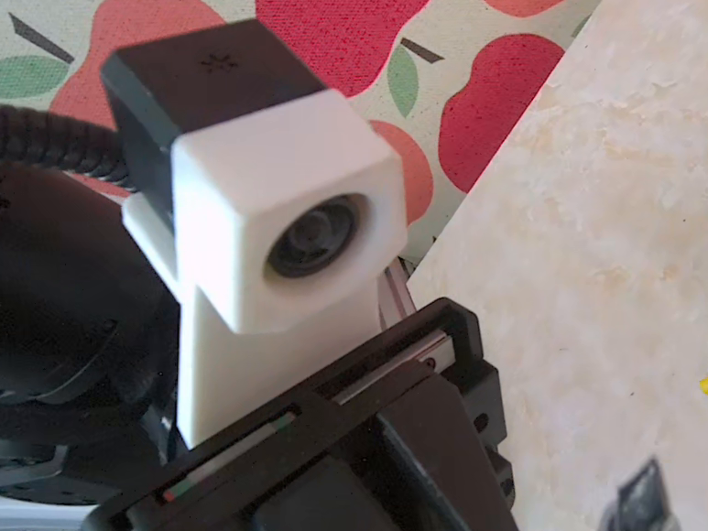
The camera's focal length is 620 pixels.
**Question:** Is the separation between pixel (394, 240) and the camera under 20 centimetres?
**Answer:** yes

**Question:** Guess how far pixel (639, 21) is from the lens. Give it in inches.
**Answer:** 19.4

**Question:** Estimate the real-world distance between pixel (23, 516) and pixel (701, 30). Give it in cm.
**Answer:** 48.6

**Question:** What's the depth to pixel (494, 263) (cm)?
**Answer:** 55.2

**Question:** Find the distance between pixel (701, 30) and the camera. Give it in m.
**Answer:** 0.421

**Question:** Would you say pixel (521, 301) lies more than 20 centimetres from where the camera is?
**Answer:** yes

